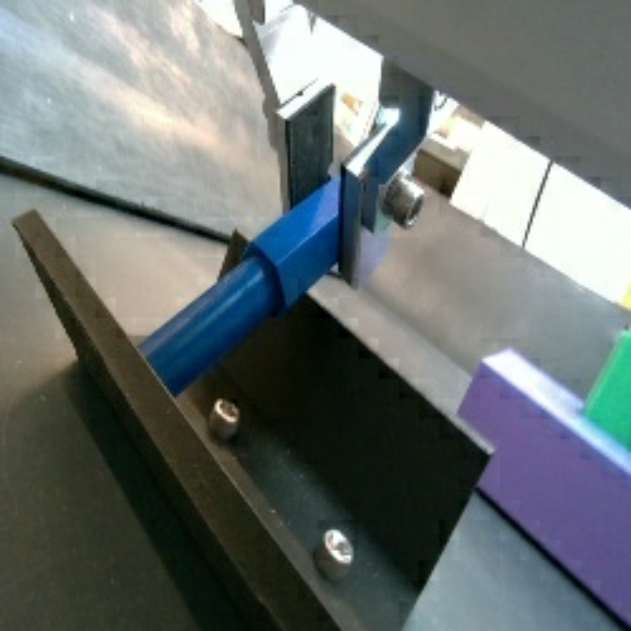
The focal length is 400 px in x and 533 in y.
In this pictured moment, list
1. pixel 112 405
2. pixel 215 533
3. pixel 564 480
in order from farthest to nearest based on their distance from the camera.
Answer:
1. pixel 564 480
2. pixel 112 405
3. pixel 215 533

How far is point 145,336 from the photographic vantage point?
17.0cm

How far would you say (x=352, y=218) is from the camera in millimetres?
127

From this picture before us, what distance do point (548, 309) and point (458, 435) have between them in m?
0.447

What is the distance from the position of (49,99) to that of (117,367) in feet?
0.800

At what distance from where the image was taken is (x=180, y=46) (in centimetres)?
37.7

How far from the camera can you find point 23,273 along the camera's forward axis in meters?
0.159

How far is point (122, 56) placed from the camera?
31.1cm

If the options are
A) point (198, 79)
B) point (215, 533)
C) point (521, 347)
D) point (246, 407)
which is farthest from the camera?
point (521, 347)

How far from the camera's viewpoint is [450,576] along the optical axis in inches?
6.09

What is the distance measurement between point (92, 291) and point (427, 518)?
107 mm

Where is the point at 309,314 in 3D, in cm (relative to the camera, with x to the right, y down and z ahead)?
(-0.2, 0.0, 14.9)

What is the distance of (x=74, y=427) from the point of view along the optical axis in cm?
11.2

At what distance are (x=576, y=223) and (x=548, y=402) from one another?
468 mm

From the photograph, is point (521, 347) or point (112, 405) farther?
point (521, 347)

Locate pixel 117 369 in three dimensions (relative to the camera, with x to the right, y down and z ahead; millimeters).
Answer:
(-40, 8, 79)

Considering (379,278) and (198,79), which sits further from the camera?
(379,278)

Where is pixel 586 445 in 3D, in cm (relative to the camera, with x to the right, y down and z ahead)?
(14.2, 5.1, 20.6)

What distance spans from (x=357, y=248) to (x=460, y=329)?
43.3 cm

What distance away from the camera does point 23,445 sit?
0.325 feet

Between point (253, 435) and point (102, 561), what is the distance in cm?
6.3

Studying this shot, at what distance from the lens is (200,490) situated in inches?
2.59

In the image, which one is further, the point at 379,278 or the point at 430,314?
the point at 379,278
